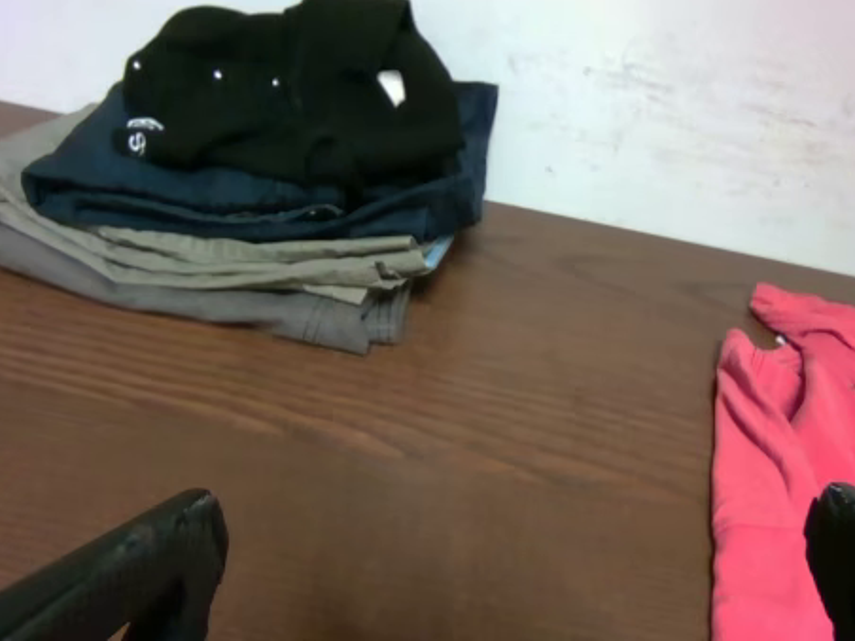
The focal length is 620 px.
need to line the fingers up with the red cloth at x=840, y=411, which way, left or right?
Right

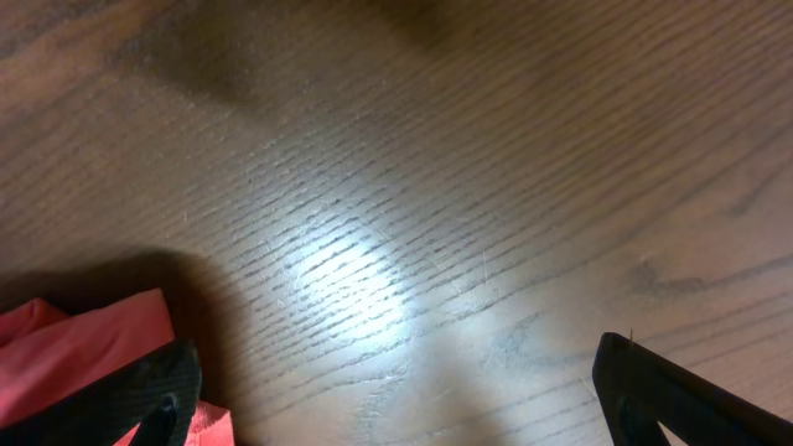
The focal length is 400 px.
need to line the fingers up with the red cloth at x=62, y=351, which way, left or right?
Left

